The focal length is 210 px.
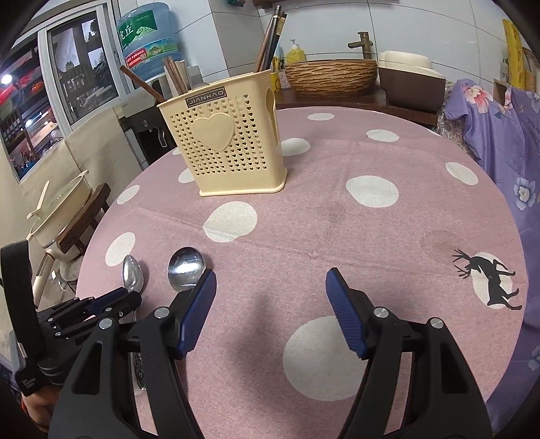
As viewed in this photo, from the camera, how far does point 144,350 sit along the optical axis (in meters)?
0.052

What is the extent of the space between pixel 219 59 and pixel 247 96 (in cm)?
75.6

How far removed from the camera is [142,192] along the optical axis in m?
0.381

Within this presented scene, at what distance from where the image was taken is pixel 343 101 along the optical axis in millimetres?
577

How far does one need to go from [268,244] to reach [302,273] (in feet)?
0.165

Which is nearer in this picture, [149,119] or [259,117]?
[259,117]

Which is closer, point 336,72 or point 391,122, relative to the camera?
point 391,122

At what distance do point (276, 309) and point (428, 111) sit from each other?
68.1cm

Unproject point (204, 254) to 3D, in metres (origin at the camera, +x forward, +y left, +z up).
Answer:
(0.219, 0.073, -0.040)

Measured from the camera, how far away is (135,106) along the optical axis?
667 millimetres

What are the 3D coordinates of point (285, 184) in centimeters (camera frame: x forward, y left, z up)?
(28.4, -2.0, 4.6)

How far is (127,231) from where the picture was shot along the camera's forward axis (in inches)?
11.40

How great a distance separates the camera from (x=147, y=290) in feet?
0.638

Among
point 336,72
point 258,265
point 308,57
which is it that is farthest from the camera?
point 308,57

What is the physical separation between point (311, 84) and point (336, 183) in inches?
21.57

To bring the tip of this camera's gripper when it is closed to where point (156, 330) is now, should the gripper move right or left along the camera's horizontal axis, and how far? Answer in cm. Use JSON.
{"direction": "left", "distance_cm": 4.5}

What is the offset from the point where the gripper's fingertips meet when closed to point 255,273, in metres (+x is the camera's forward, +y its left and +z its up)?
(0.060, 0.015, -0.015)

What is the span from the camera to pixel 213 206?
282 millimetres

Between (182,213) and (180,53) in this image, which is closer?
(182,213)

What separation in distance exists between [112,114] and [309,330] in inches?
45.27

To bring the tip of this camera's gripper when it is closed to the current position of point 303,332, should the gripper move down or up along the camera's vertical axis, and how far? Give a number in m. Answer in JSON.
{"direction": "down", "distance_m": 0.050}

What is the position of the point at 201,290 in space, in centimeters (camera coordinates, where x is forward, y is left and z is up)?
(9.5, 3.4, -3.6)

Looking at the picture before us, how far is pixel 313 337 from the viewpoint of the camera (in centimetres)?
13.5

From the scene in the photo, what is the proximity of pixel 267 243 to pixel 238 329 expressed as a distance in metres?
0.092

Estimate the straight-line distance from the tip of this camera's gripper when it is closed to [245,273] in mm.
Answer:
69

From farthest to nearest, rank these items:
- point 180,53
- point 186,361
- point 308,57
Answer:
point 308,57 → point 180,53 → point 186,361

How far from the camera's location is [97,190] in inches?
17.81
